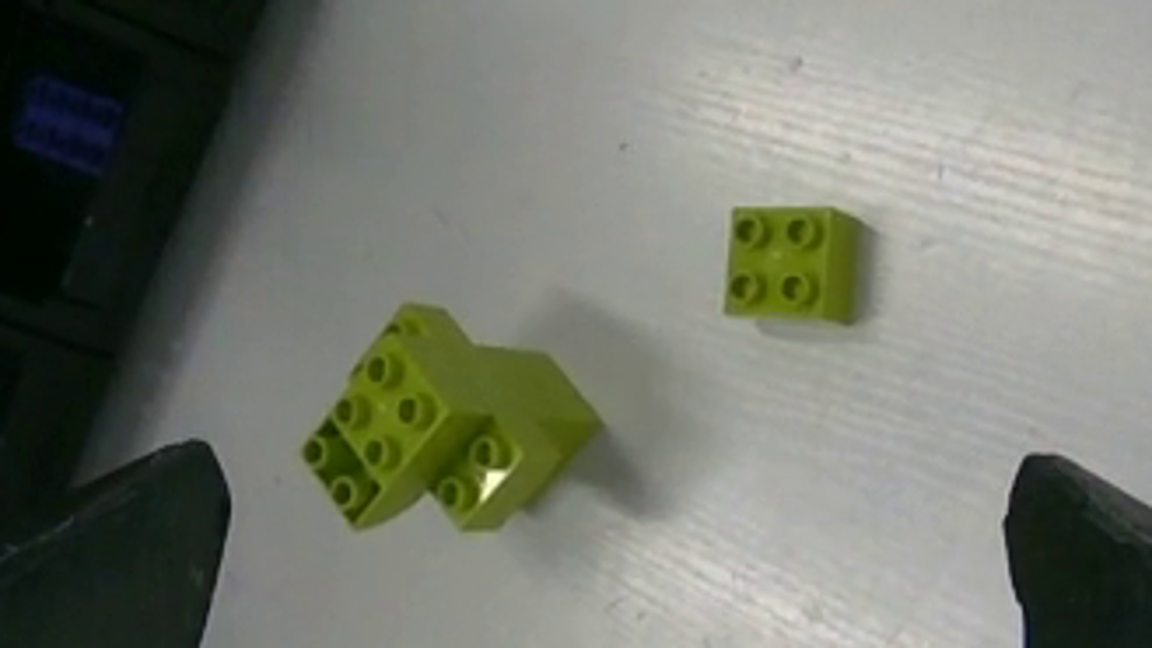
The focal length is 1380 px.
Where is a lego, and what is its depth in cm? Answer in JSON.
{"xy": [789, 267], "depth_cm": 38.6}
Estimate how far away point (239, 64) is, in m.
0.537
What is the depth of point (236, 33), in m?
0.508
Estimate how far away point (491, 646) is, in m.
0.447
